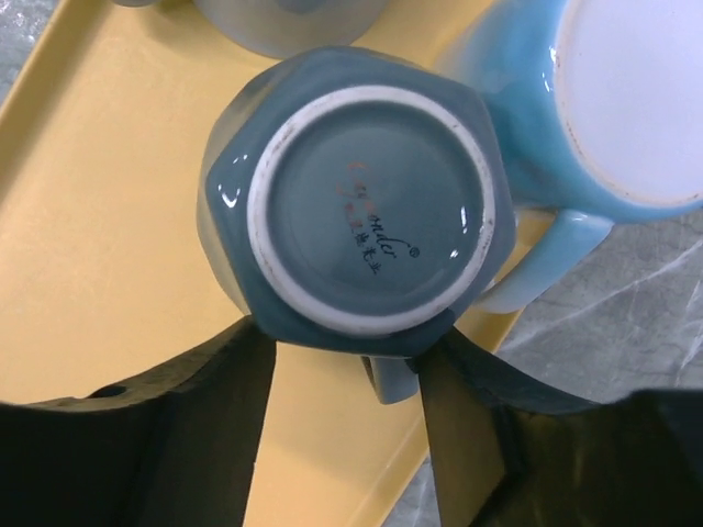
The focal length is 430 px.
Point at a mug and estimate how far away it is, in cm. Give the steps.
Location: (357, 222)
Edge pixels: (264, 331), (439, 77)
Size in pixels = sqrt((439 - 264)^2 + (331 - 77)^2) = 308 px
Real size: about 6.2 cm
Distance = focal length * real size / size in pixels = 430 * 6.2 / 308 = 8.7 cm
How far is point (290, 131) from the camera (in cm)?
7.9
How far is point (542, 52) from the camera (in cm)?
10.9
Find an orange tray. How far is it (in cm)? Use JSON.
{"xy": [111, 291], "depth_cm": 18.1}
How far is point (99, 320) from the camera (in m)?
0.18
